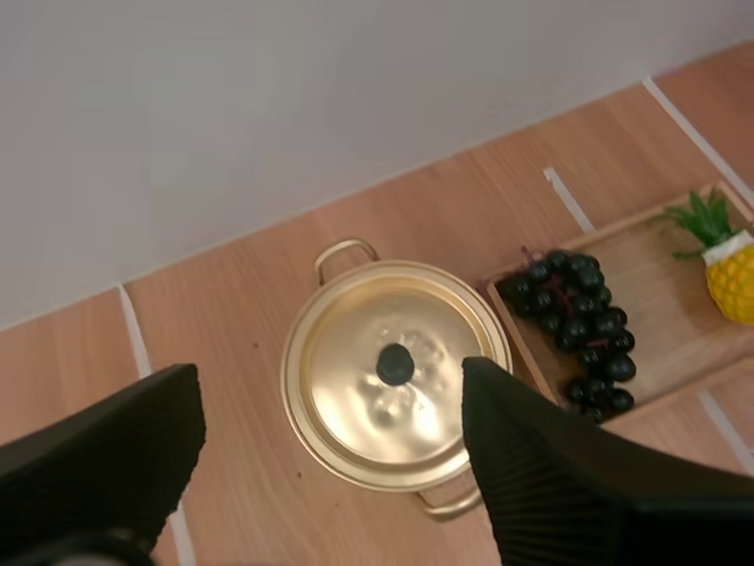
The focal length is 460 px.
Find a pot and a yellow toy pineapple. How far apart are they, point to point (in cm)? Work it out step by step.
Pot: pixel (378, 344), depth ≈ 35.0 cm
Yellow toy pineapple: pixel (726, 252), depth ≈ 38.2 cm
Offset across the image ≈ 30.1 cm
Depth offset = 38.2 − 35.0 = 3.2 cm
Total distance = √(offset across the image² + depth offset²) = √(30.1² + 3.2²) = 30.3 cm
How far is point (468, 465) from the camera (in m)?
0.316
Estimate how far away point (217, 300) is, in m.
0.453
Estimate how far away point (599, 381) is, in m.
0.359
